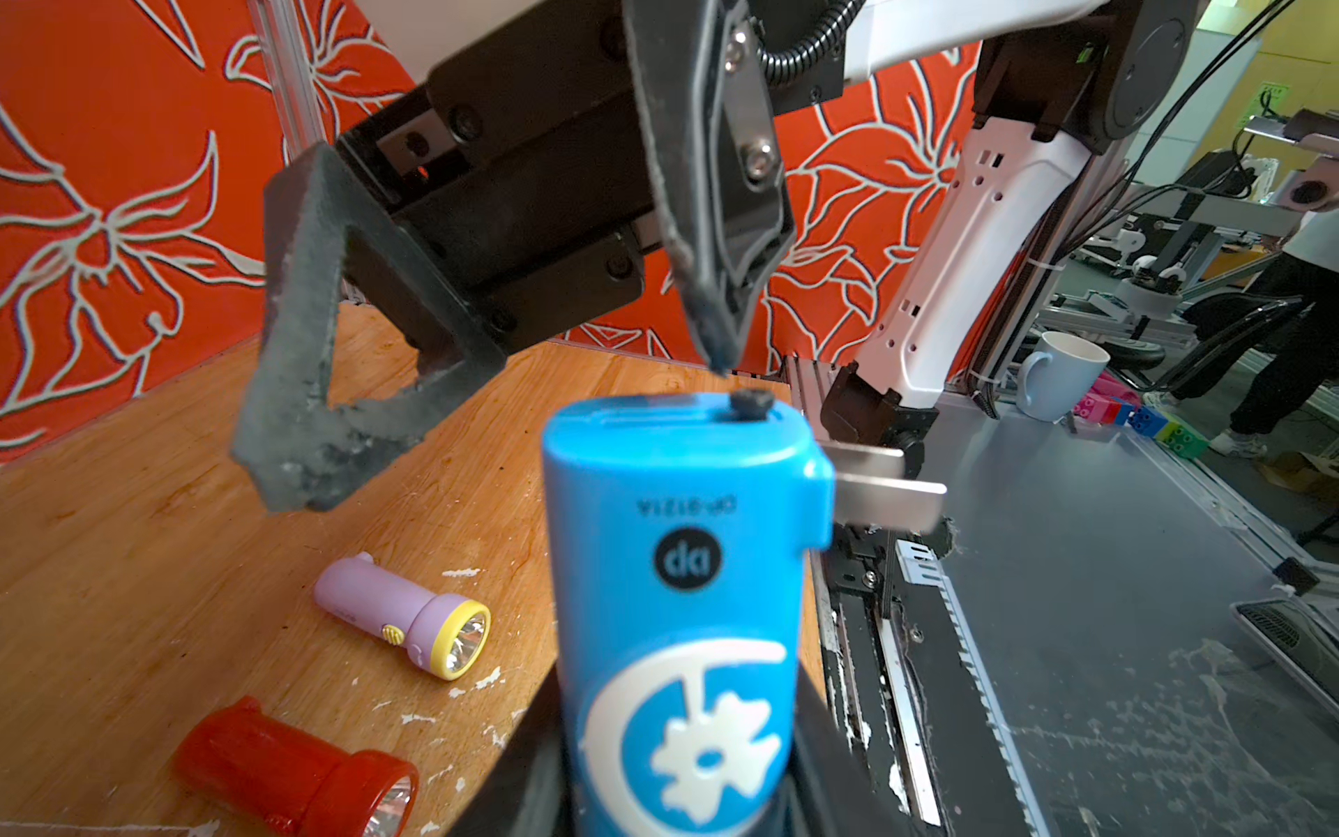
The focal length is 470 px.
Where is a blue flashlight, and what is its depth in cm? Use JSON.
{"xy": [690, 486], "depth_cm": 5.6}
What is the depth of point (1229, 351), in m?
1.000
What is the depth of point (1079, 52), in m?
0.270
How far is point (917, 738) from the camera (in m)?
0.324
